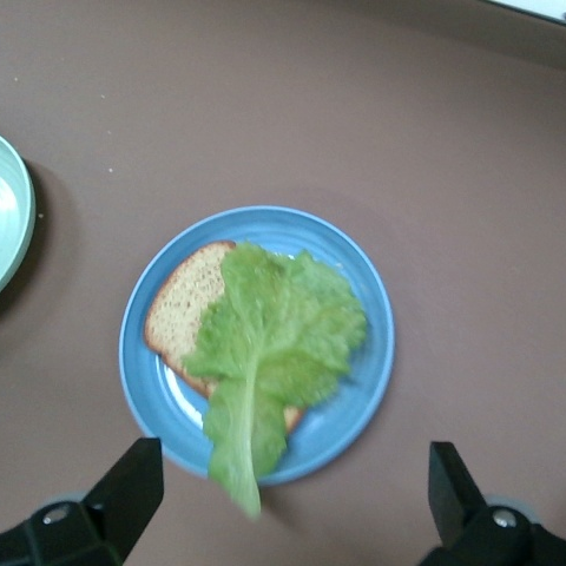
lateral delta fingertips to the plate at [363, 389]
In cm, please. No need to be exact. Tell me briefly.
I'd say 4 cm to the right.
Along the approach axis only, how far from the fingertips to the plate at [363, 389], in cm? No need to be exact. Tell me briefly.
15 cm in the pointing direction.
